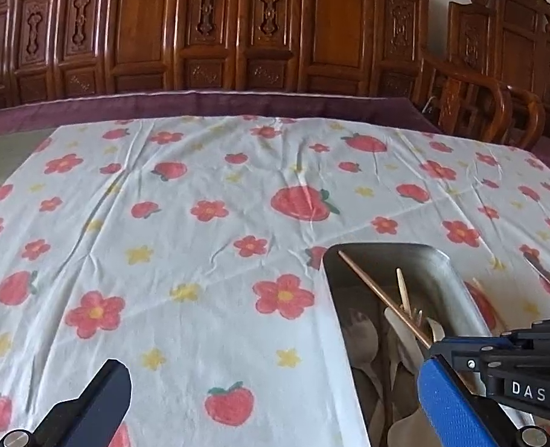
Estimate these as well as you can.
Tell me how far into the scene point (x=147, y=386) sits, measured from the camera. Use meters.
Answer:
0.244 m or so.
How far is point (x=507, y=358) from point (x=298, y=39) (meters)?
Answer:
approx 1.273 m
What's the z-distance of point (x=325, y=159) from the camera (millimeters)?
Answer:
567 mm or so.
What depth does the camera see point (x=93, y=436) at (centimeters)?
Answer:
Approximately 7.8 cm.
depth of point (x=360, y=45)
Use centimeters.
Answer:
About 122.1 cm from the camera.
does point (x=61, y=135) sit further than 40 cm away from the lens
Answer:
yes
